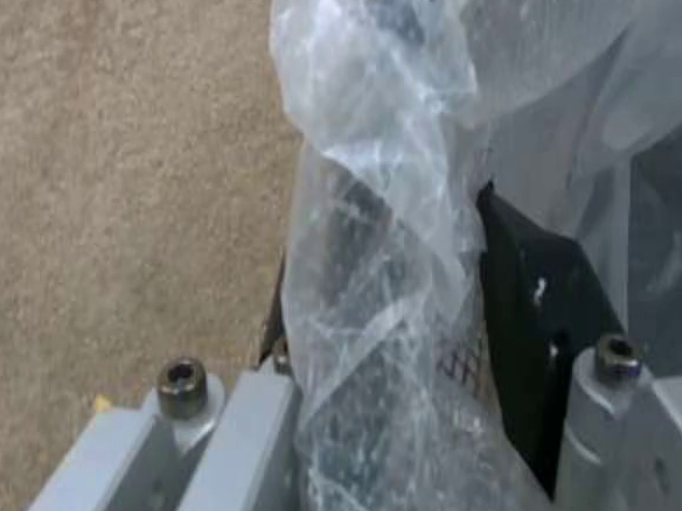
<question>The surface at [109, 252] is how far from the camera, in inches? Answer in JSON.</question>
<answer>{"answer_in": 12.7}</answer>
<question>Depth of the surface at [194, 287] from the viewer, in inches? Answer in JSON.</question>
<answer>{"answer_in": 12.4}</answer>
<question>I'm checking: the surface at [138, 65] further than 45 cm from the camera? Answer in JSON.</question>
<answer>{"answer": false}</answer>
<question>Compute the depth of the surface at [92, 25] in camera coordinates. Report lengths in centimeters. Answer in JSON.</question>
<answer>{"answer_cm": 34.2}</answer>
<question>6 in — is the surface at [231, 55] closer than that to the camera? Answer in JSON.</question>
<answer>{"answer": false}</answer>
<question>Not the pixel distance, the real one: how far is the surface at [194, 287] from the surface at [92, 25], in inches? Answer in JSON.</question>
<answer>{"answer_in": 5.4}</answer>
